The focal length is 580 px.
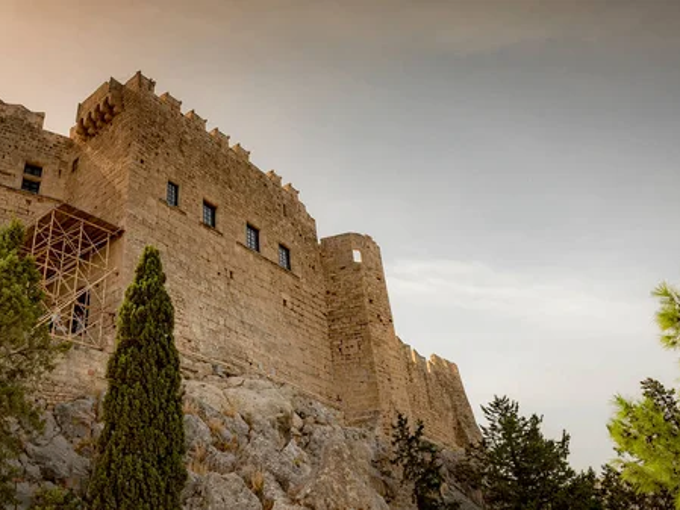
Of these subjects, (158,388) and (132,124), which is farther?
(132,124)

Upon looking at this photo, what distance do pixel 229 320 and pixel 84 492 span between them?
23.1 ft

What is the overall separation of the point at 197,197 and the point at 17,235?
293 inches

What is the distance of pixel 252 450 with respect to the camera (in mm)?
10849

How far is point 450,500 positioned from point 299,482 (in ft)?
20.2

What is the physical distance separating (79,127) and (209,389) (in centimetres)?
927

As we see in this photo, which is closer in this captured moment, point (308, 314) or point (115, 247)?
point (115, 247)

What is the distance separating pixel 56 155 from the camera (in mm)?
16294

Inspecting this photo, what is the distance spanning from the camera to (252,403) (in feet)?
40.6

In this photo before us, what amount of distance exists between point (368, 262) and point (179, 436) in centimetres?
1249

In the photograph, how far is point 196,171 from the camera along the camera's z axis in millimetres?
16619

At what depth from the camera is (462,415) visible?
81.8 ft

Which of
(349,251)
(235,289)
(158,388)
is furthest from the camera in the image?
(349,251)

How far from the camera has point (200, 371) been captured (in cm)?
1309

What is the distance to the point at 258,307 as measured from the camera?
1646 centimetres

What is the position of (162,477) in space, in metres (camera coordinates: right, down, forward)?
(-2.56, 3.22, 8.16)

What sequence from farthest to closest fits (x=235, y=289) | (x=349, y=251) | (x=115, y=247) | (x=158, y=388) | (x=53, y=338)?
(x=349, y=251)
(x=235, y=289)
(x=115, y=247)
(x=53, y=338)
(x=158, y=388)

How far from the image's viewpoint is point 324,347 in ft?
60.9

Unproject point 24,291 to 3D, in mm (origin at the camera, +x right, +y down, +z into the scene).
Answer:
(-4732, 547, 8329)

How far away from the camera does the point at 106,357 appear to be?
36.9ft

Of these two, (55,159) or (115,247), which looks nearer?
(115,247)

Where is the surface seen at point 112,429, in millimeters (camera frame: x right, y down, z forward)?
(-3323, 2549, 8201)

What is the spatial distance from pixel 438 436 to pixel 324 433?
32.4 feet
